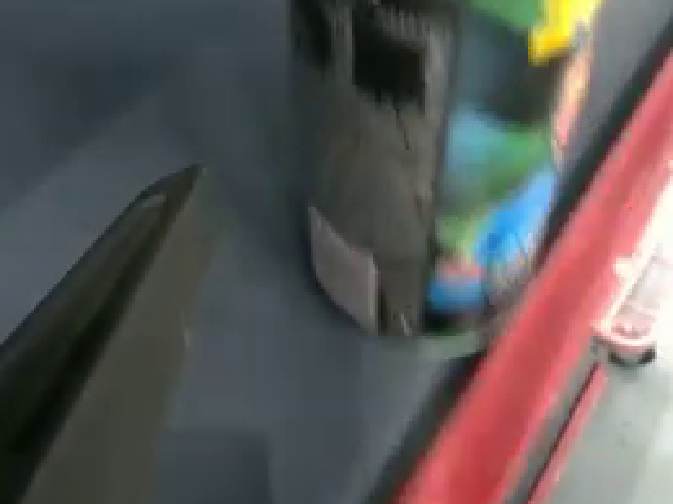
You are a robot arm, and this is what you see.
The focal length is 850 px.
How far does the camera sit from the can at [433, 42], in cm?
15.0 centimeters
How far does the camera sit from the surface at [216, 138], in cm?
28.5 centimeters
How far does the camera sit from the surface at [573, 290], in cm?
26.3 centimeters
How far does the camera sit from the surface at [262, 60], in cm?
30.3 centimeters
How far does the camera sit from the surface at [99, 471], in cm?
9.3 centimeters
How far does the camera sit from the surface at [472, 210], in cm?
18.5 centimeters
